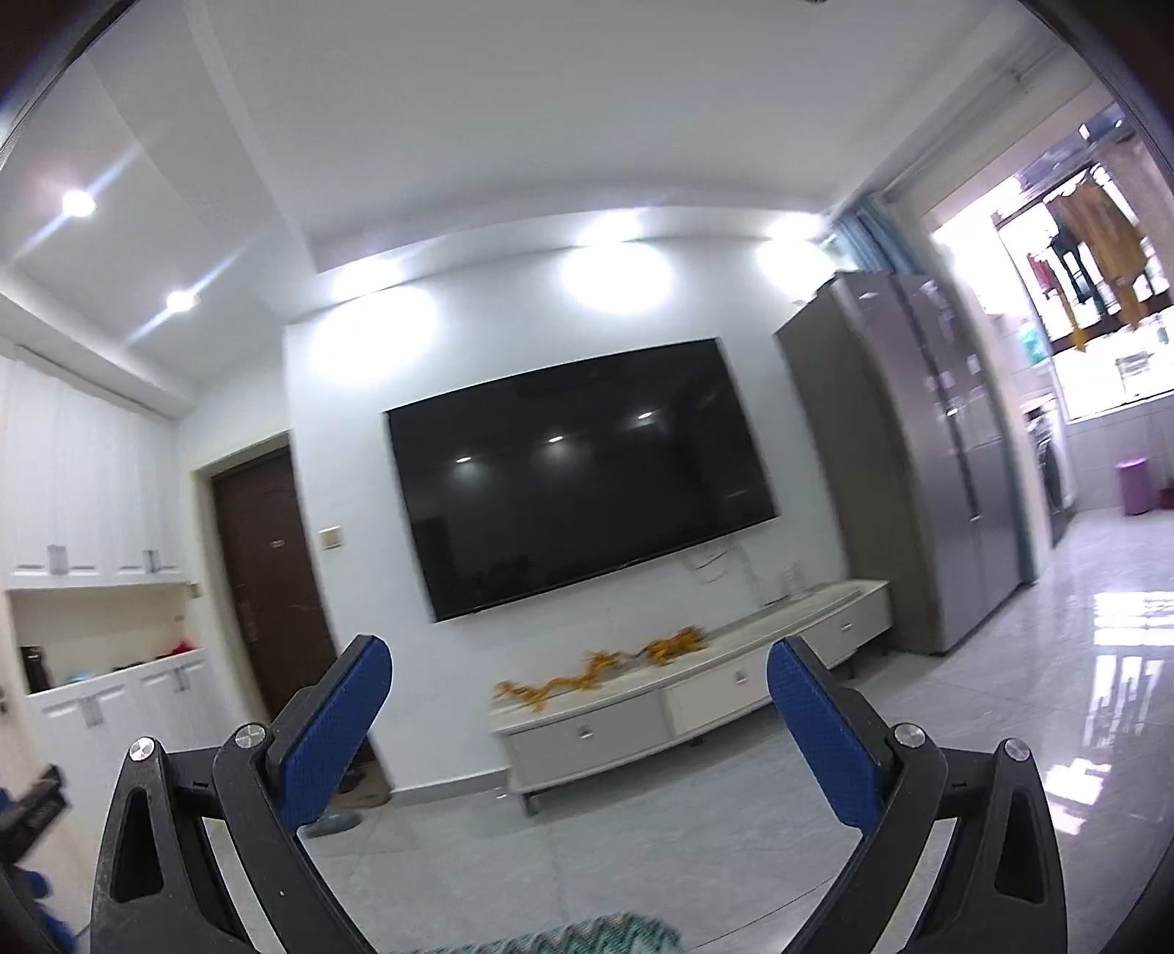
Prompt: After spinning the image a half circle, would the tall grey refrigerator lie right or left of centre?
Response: Left.

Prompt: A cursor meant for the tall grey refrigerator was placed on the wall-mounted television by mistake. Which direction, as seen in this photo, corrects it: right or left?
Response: Right.

